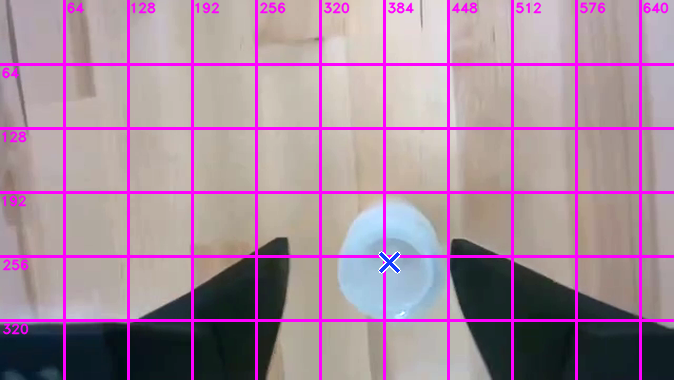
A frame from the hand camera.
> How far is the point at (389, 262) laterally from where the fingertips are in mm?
3 right
